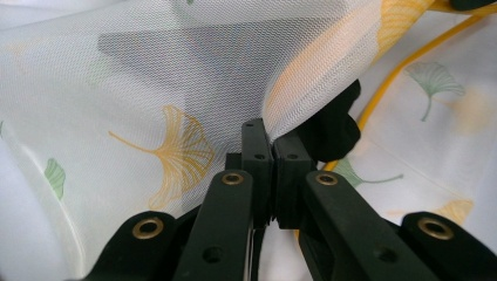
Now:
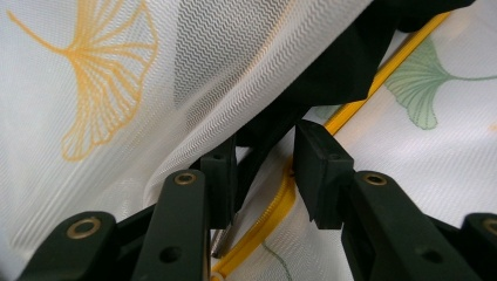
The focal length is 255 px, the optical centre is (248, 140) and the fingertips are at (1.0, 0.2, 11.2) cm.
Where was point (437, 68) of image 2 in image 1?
[353, 175]
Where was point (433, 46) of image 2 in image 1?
[348, 161]
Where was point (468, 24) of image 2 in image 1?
[367, 146]
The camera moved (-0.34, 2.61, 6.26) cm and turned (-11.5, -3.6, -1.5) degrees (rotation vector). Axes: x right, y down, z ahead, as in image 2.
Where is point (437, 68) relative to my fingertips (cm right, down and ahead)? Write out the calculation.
Same point in image 1: (353, 175)
Lens distortion: small
Corrected for the turn = (353, 175) rotated by (11.5, 3.6, 1.5) degrees = (371, 127)
Parallax in x = 371 − 437 = -66 px
Pixels from centre = 371 − 248 = 123 px
Depth = (focal length × move right − pixels from centre × move ahead) / parallax = (255 × (-0.34) − 123 × 6.26) / (-66) = (-86.7 − 769.98) / (-66) = -856.68 / (-66) = 13.0 cm
Right of the camera = (x − centre x) × depth / focal length = (437 − 248) × 13.0 / 255 = 9.6 cm
Down from the camera = (y − centre y) × depth / focal length = (68 − 140) × 13.0 / 255 = -3.7 cm
Offset = (right, down, depth) − fingertips = (9.6, -3.7, 13.0) − (1.0, 0.2, 11.2) = (8.6, -3.9, 1.8) cm
Would closing now pinch that exact spot? no
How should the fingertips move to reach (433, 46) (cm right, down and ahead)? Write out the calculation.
Same point in image 1: (348, 161)
Lens distortion: small
Corrected for the turn = (348, 161) rotated by (11.5, 3.6, 1.5) degrees = (367, 112)
Parallax in x = 367 − 433 = -66 px
Pixels from centre = 367 − 248 = 119 px
Depth = (focal length × move right − pixels from centre × move ahead) / parallax = (255 × (-0.34) − 119 × 6.26) / (-66) = (-86.7 − 744.94) / (-66) = -831.64 / (-66) = 12.6 cm
Right of the camera = (x − centre x) × depth / focal length = (433 − 248) × 12.6 / 255 = 9.1 cm
Down from the camera = (y − centre y) × depth / focal length = (46 − 140) × 12.6 / 255 = -4.6 cm
Offset = (right, down, depth) − fingertips = (9.1, -4.6, 12.6) − (1.0, 0.2, 11.2) = (8.1, -4.8, 1.4) cm
Would closing now pinch that exact spot? no
